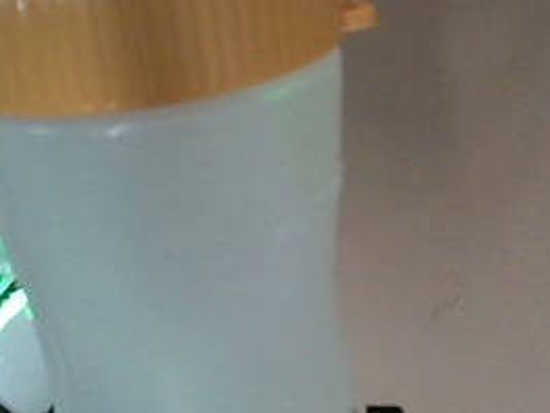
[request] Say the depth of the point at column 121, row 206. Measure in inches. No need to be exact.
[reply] 3 in
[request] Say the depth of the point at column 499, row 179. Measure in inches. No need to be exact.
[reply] 13 in
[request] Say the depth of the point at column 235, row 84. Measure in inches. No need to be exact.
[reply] 3 in
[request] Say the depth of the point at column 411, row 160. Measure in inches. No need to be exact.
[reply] 14 in
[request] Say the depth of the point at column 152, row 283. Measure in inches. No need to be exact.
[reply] 4 in
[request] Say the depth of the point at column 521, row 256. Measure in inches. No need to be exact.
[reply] 14 in
